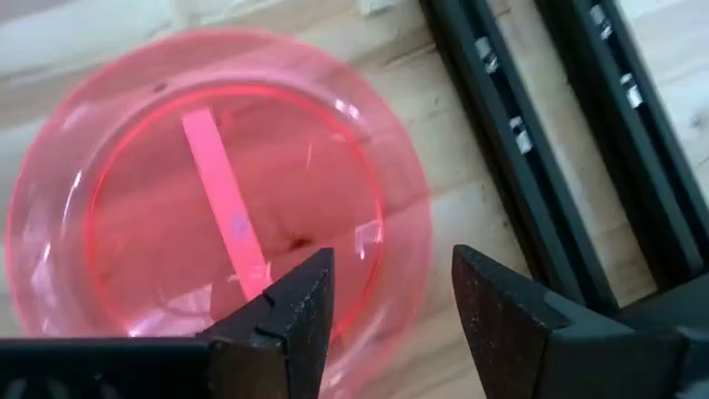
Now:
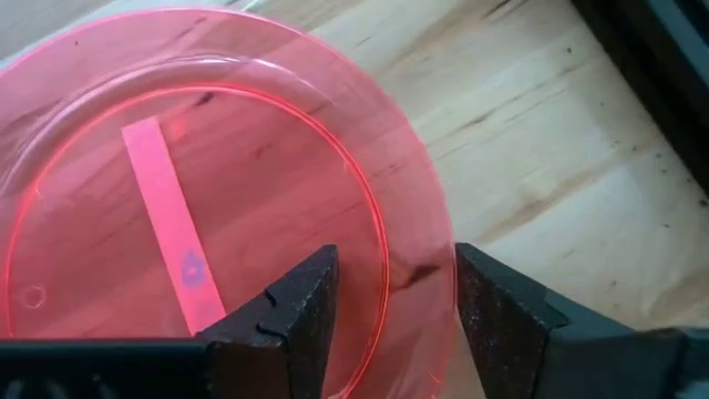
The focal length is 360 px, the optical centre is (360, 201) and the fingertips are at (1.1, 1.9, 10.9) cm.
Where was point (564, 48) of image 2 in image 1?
[433, 98]
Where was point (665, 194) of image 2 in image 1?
[483, 215]
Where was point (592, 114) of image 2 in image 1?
[444, 149]
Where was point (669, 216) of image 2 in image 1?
[484, 231]
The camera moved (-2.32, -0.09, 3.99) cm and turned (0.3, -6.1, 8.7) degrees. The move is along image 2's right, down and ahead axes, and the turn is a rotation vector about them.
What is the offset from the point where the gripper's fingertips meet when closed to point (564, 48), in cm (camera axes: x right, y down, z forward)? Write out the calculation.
Match in image 1: (433, 98)
Lens distortion: small
With the camera's turn undone = (433, 98) rotated by (-0.3, 6.1, -8.7) degrees = (457, 84)
Disparity in x = 457 - 564 = -107 px
Pixels from centre = 457 - 360 = 97 px
Depth = (focal length × move right - pixels from centre × move ahead) / disparity = (360 × (-2.32) - 97 × 3.99) / (-107) = (-835.2 - 387.03) / (-107) = -1222.23 / (-107) = 11.4 cm
Right of the camera = (x - centre x) × depth / focal length = (564 - 360) × 11.4 / 360 = 6.5 cm
Down from the camera = (y - centre y) × depth / focal length = (48 - 201) × 11.4 / 360 = -4.8 cm
From the fingertips = (right, down, depth) - fingertips = (6.5, -4.8, 11.4) - (1.1, 1.9, 10.9) = (5.4, -6.7, 0.5) cm
Between the fingers? no
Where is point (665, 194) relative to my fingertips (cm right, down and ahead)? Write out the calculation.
Match in image 1: (483, 215)
Lens distortion: small
With the camera's turn undone = (483, 215) rotated by (-0.3, 6.1, -8.7) degrees = (528, 195)
Disparity in x = 528 - 665 = -137 px
Pixels from centre = 528 - 360 = 168 px
Depth = (focal length × move right - pixels from centre × move ahead) / disparity = (360 × (-2.32) - 168 × 3.99) / (-137) = (-835.2 - 670.32) / (-137) = -1505.52 / (-137) = 11.0 cm
Right of the camera ≈ 9.5 cm
Down from the camera ≈ -0.2 cm
From the fingertips = (right, down, depth) - fingertips = (9.5, -0.2, 11.0) - (1.1, 1.9, 10.9) = (8.4, -2.1, 0.1) cm
Between the fingers? no
